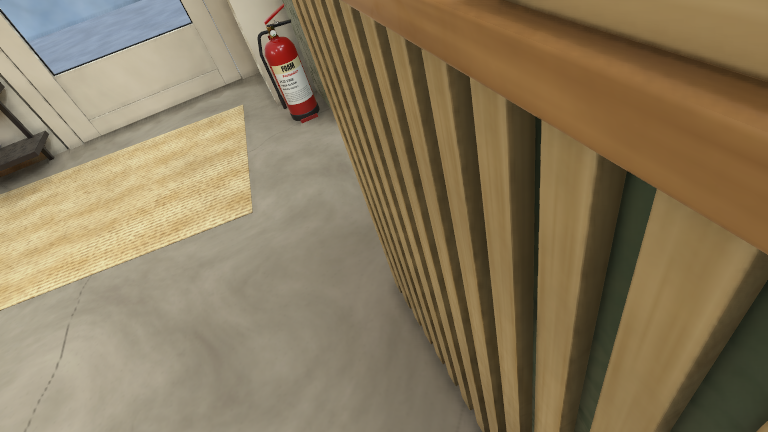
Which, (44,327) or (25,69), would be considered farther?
(25,69)

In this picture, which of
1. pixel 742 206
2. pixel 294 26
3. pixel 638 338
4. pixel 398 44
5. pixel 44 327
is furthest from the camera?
pixel 294 26

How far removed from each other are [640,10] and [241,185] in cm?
182.6

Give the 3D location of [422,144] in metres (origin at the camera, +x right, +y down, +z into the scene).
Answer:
(0.035, -0.065, 0.374)

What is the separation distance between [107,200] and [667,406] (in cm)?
231.3

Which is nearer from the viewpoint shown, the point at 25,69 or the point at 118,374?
the point at 118,374

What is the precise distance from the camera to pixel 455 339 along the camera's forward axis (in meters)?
0.710

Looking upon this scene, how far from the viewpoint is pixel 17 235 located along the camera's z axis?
1948mm

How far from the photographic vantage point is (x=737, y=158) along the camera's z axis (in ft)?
0.273

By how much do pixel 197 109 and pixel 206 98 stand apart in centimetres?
13.4

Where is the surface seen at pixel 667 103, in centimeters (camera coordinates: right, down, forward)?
(6.4, -2.5, 9.2)

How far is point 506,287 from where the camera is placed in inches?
13.24

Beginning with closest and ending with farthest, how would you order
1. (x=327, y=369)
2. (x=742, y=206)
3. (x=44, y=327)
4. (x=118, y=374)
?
(x=742, y=206) < (x=327, y=369) < (x=118, y=374) < (x=44, y=327)

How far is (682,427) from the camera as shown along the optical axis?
0.761 feet

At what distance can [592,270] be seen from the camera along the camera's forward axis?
223 mm

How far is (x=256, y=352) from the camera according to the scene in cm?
116.3

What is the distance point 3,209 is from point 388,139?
262.8 cm

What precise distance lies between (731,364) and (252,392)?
1100mm

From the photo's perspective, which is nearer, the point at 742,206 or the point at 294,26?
the point at 742,206

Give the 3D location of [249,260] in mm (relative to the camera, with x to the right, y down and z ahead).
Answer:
(-471, 156, 1444)

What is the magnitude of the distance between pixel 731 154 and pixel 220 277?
1.493m

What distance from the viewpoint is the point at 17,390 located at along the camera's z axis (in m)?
1.274

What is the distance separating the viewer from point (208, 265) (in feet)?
4.845
